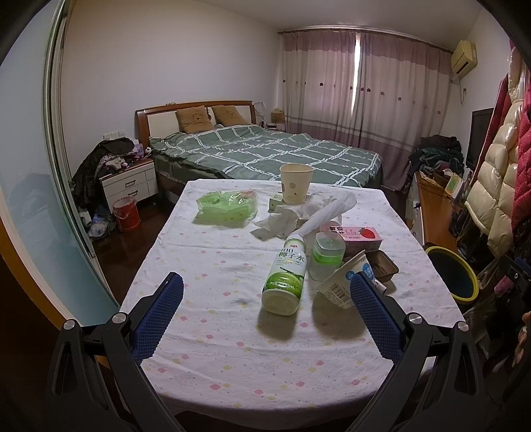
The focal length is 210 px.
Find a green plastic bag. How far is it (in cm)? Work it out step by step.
Position in the image: (229, 206)
Opposite edges: (198, 208), (257, 205)
Size in the image = sqrt((257 - 198)**2 + (208 - 205)**2) = 59 px
True size ~ 14.4 cm
Distance from the camera = focal length * true size / size in the image = 210 * 14.4 / 59 = 51.3 cm
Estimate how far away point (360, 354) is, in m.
0.21
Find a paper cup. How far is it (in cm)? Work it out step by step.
Position in the image: (295, 183)
Opposite edges: (281, 184), (309, 184)
Size in the image = 309 - 281 = 28 px
True size ~ 6.6 cm
Distance from the camera = focal length * true size / size in the image = 210 * 6.6 / 28 = 49.5 cm
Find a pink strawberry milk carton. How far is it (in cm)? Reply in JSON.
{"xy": [358, 236], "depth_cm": 37.1}
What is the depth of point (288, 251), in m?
0.32
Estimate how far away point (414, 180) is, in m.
1.68
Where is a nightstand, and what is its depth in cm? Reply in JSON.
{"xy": [129, 183], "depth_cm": 162.8}
